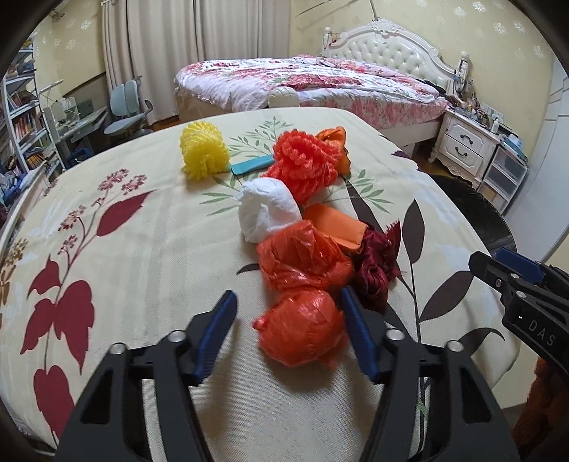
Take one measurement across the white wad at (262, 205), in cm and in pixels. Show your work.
Actual size ≈ 3.9 cm
Endpoints: (238, 219), (290, 191)
Apparent size = √((290 − 238)² + (219 − 191)²) = 59 px
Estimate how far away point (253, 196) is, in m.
0.13
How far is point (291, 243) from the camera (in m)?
0.11
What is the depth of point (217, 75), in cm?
91.3
